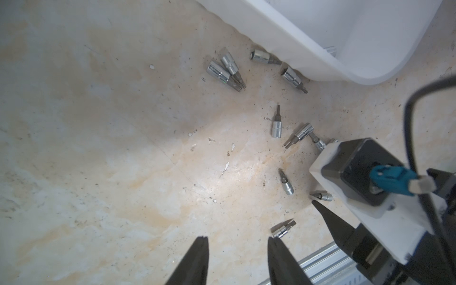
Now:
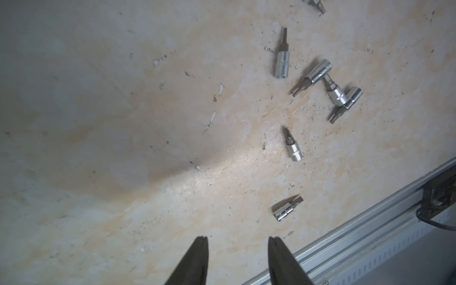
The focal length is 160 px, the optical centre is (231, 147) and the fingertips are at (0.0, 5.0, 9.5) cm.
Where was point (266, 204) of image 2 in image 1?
[266, 226]
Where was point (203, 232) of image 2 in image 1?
[217, 248]
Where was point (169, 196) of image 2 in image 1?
[194, 222]
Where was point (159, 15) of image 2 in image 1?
[194, 106]
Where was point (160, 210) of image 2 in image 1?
[187, 231]
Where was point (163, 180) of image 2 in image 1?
[190, 211]
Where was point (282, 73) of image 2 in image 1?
[276, 136]
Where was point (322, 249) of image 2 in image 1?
[315, 263]
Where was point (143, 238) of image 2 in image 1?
[174, 252]
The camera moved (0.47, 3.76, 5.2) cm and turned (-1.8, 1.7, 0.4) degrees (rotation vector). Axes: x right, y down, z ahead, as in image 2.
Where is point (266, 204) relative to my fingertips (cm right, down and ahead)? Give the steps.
Match in image 1: (266, 226)
Lens distortion: small, but non-square pixels can throw off triangulation
Estimated depth ≈ 17.2 cm
Right of the camera ≈ 3.8 cm
Down from the camera ≈ 5.7 cm
From the fingertips = (right, down, depth) - fingertips = (3.8, 5.7, 17.2) - (0.0, 5.0, 9.5) = (3.8, 0.7, 7.7) cm
Between the fingers? no
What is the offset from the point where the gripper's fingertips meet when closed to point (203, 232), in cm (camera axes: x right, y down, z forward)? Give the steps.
Match in image 1: (217, 248)
Lens distortion: small
Corrected for the turn = (217, 248) rotated by (1.8, -1.7, -0.4) degrees = (213, 241)
Shift in x = 213 - 203 = 10 px
Pixels from centre = 213 - 231 = -18 px
Depth = (focal length × move right - pixels from centre × move ahead) / shift = (160 × 0.47 - (-18) × 5.2) / 10 = (75.2 - (-93.6)) / 10 = 168.8 / 10 = 16.9 cm
Right of the camera ≈ -2.9 cm
Down from the camera ≈ 8.4 cm
From the fingertips = (right, down, depth) - fingertips = (-2.9, 8.4, 16.9) - (0.0, 5.0, 9.5) = (-2.9, 3.4, 7.4) cm
Between the fingers? no
